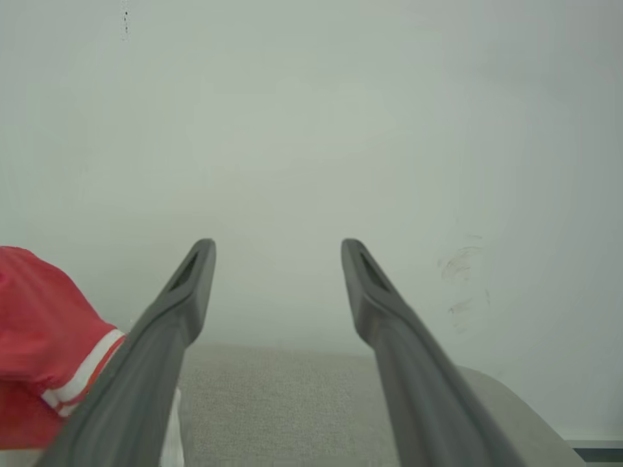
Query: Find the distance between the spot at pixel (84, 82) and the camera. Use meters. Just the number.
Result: 0.53
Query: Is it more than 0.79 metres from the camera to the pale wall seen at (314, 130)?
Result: No
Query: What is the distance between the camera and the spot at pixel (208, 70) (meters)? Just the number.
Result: 0.54
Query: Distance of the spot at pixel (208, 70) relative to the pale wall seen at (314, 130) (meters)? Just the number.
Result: 0.22
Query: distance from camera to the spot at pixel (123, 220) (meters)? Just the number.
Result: 0.58
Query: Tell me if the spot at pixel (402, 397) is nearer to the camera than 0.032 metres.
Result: No
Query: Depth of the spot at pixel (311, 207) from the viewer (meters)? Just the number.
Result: 0.61
